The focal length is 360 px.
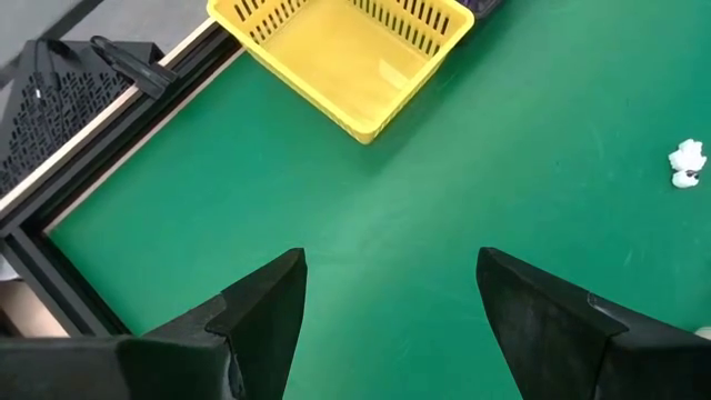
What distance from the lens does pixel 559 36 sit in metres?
0.289

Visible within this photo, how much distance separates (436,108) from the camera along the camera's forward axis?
10.85 inches

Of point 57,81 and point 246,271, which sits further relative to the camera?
point 57,81

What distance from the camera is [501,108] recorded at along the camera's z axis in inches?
10.78

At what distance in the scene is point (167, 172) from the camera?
0.883 feet

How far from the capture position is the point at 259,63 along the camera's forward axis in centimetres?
29.0

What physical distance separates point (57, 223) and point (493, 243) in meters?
0.316

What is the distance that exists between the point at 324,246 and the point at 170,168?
13.2 centimetres

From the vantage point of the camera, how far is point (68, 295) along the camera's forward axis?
23.6cm

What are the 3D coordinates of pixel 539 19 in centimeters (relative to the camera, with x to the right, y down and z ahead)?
(14.9, -15.1, 29.4)

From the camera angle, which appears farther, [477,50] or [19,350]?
[477,50]

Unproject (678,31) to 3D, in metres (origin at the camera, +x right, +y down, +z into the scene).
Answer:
(0.257, -0.137, 0.286)

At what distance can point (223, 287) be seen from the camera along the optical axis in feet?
0.809

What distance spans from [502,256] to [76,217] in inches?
11.72

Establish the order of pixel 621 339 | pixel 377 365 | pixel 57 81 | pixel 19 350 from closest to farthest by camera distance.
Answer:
1. pixel 19 350
2. pixel 621 339
3. pixel 377 365
4. pixel 57 81

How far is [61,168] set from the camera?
254 mm

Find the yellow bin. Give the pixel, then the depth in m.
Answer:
[346,50], 0.283 m

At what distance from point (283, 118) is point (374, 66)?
81 mm
